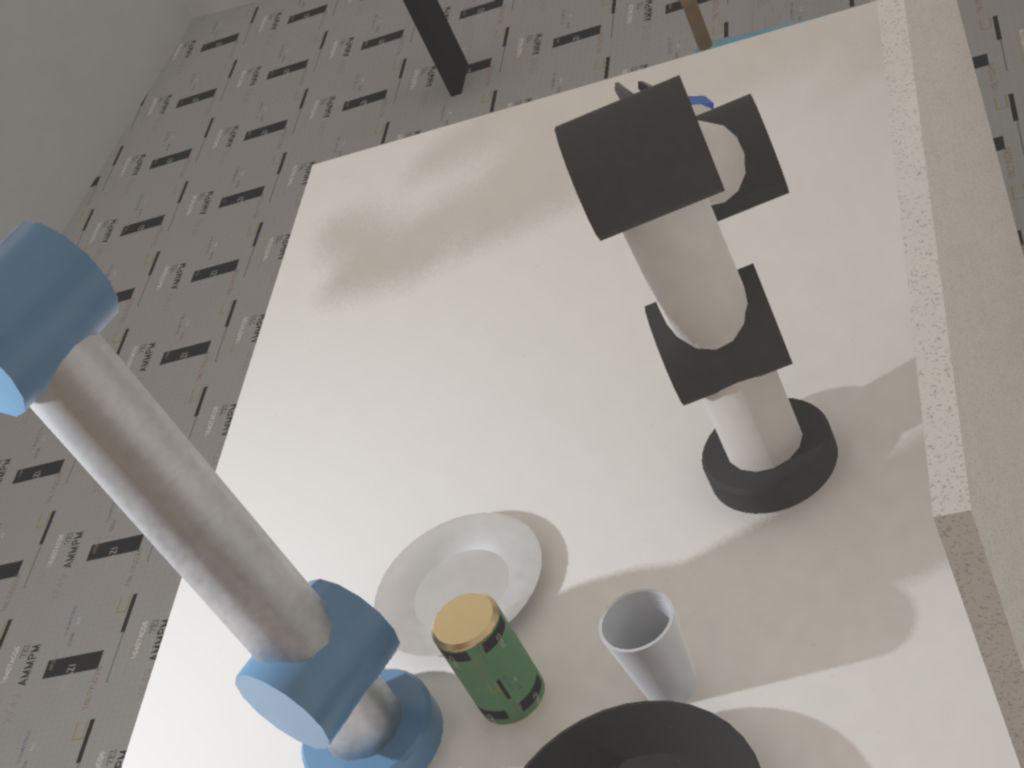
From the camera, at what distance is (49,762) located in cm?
313.8

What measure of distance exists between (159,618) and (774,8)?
2.041 meters

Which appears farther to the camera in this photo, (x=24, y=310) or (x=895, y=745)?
(x=895, y=745)

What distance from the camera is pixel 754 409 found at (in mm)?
1583

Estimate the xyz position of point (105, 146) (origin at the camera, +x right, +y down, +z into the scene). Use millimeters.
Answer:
(-1179, -689, 4907)

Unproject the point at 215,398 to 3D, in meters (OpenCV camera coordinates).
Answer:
(-0.665, 0.033, 3.793)

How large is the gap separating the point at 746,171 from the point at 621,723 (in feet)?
1.668

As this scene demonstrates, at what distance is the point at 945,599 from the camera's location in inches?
58.38

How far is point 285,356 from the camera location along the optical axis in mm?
2162

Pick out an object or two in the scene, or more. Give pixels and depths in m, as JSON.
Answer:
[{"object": "plate", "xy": [455, 570], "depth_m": 1.746}, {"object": "cup", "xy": [656, 660], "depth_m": 1.462}]

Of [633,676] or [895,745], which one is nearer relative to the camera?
[895,745]

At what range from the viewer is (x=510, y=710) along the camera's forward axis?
155.6cm

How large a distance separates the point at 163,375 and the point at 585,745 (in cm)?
263.5

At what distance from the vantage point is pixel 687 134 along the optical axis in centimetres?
131.0

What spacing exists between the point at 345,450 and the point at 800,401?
564 mm

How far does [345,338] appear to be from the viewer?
213.8cm

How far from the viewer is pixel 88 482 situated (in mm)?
3750

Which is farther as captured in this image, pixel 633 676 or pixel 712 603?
pixel 712 603
